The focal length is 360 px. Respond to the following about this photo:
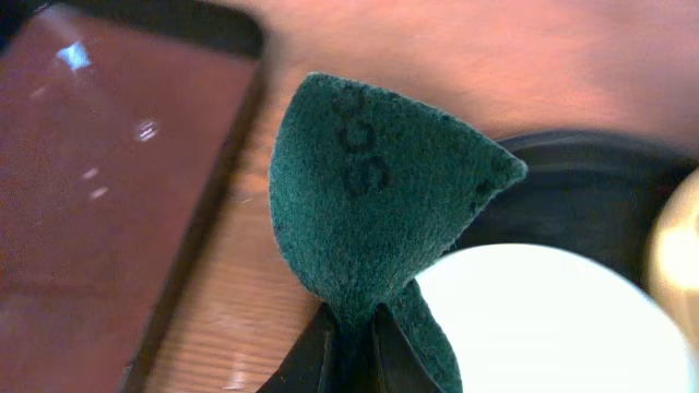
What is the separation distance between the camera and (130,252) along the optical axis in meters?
0.195

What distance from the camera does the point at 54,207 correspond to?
200 millimetres

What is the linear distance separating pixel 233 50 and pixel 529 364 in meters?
0.260

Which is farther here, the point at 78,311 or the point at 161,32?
the point at 161,32

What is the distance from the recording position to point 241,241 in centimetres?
20.4

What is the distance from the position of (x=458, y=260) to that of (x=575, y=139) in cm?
11.1

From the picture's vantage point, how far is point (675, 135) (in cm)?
24.9

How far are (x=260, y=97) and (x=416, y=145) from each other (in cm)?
17.3

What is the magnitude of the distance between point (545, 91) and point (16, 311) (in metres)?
0.348

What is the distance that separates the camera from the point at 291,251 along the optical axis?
0.091 meters

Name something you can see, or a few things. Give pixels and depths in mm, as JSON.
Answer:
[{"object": "clean plate", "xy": [536, 317], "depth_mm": 191}]

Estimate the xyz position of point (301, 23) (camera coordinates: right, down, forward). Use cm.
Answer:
(-3.7, -12.6, 25.7)

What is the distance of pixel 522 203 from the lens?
8.59 inches

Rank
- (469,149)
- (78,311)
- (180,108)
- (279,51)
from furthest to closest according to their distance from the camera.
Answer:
(279,51), (180,108), (78,311), (469,149)

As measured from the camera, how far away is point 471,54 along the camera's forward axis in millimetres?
259

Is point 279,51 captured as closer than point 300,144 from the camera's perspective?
No

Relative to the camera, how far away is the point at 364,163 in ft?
0.287

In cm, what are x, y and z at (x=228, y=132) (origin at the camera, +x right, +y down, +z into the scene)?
(-7.8, -4.0, 22.2)
